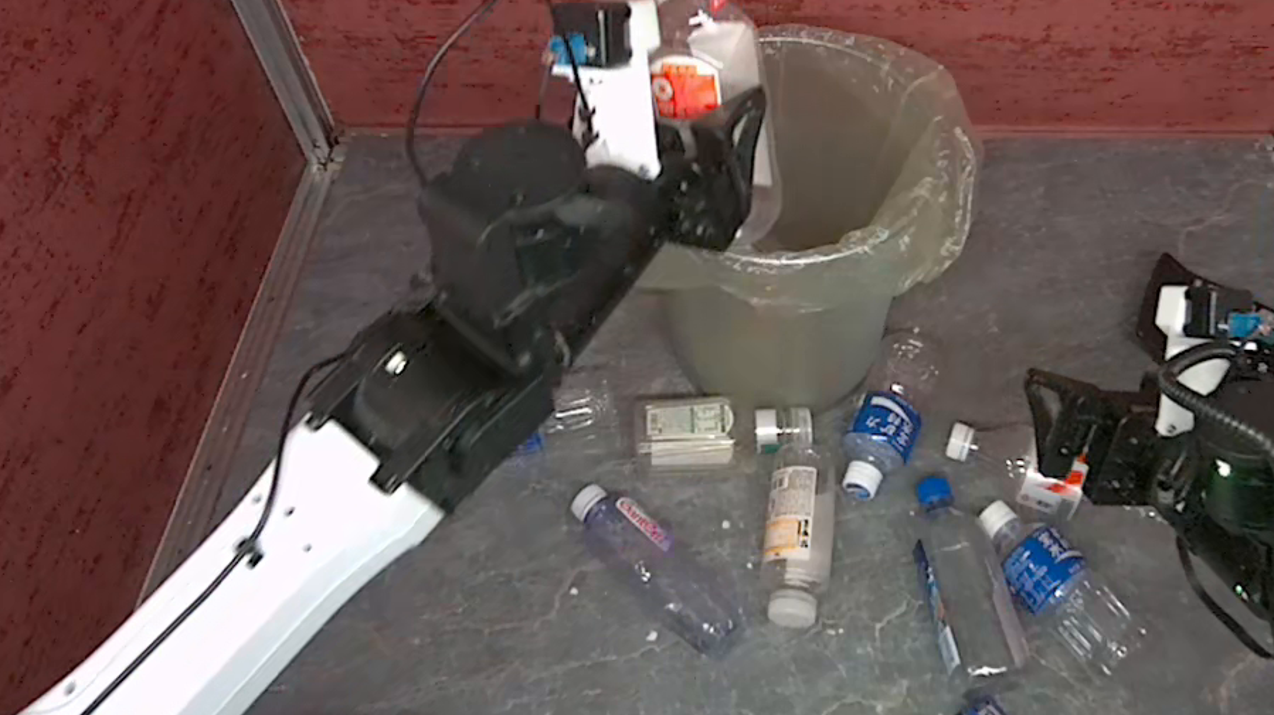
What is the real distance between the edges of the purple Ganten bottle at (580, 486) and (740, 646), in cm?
19.5
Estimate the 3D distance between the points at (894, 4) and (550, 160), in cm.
74.4
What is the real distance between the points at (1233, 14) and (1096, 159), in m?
0.215
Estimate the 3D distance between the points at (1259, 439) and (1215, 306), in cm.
14.3
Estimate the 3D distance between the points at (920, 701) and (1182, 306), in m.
0.422
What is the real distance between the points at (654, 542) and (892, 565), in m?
0.213
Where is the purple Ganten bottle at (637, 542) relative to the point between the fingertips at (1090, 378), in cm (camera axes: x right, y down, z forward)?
-33.7, 16.1, 15.0
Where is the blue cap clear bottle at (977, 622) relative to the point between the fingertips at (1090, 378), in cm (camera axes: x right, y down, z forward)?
-5.0, 22.6, 14.4
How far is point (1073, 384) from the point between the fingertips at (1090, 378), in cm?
9.4
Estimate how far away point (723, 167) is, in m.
0.548
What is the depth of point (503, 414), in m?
0.460
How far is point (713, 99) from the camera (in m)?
0.578
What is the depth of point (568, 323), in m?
0.493
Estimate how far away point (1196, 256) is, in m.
1.122
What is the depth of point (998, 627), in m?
0.863
